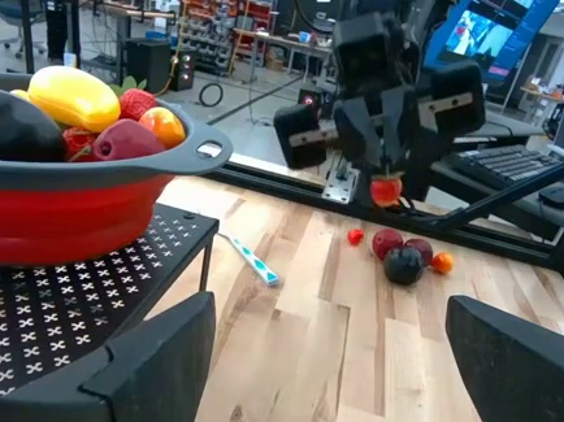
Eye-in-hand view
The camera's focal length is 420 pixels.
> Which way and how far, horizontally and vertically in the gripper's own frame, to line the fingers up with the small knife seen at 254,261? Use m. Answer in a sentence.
It's 0.055 m left and 0.121 m down in the gripper's frame.
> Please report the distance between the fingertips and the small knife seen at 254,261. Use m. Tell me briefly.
0.342 m in a straight line.
